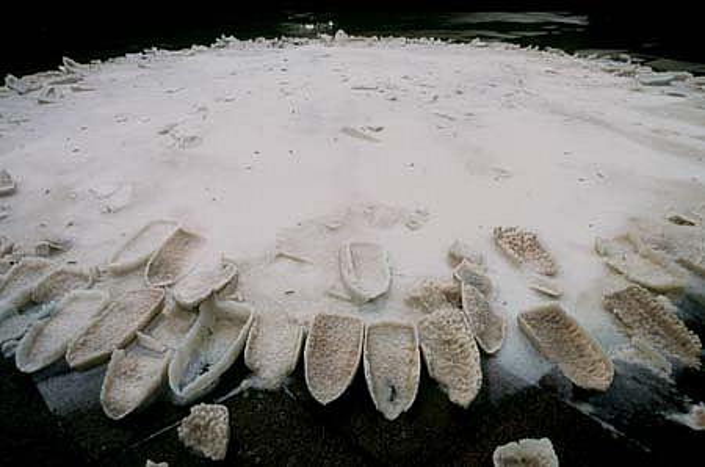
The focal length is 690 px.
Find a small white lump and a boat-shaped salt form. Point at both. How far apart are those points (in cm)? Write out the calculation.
Small white lump: at (207, 431), depth ≈ 172.6 cm
Boat-shaped salt form: at (209, 348), depth ≈ 199.9 cm
Difference in the image plane ≈ 16.9 cm
Depth difference = 199.9 − 172.6 = 27.3 cm
Distance = √(difference in the image plane² + depth difference²) = √(16.9² + 27.3²) = 32.1 cm
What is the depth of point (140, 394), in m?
1.83
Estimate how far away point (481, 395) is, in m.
1.85
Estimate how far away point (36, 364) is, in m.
1.94
